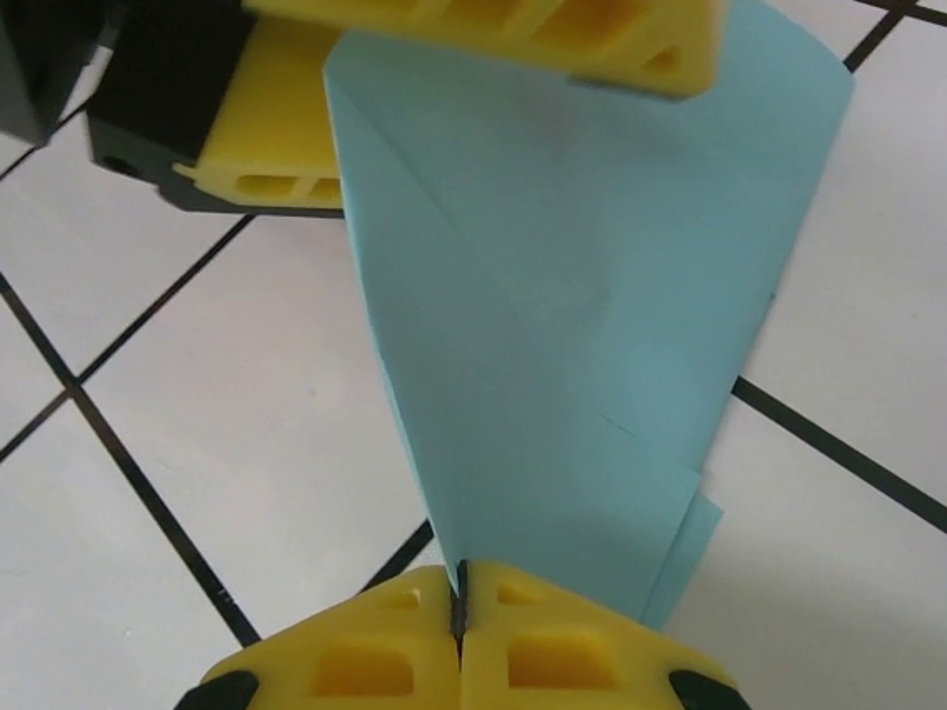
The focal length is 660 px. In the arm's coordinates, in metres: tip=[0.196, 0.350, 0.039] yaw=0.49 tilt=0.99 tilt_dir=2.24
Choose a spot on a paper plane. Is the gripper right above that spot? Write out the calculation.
Paper plane: at (581, 287)
Going straight down, the gripper lands at: (505, 628)
Offset right in the picture ~ 0.021 m
Offset up in the picture ~ 0.061 m
Picture right, in the arm's axes = (cos(yaw), sin(yaw)) = (cos(0.49), sin(0.49)) = (0.882, 0.471)
Picture up, in the arm's axes = (-sin(yaw), cos(yaw)) = (-0.471, 0.882)
Move = offset right * picture right + offset up * picture up = 0.021 * (0.882, 0.471) + 0.061 * (-0.471, 0.882) = (-0.010, 0.064) m
Goal = tip + move = (0.196, 0.350) + (-0.010, 0.064) = (0.186, 0.414) m
Distance to move = sqrt((-0.010)**2 + 0.064**2) = 0.065 m
Lined up (within 0.02 m)? 0.065 >= 0.02, so no
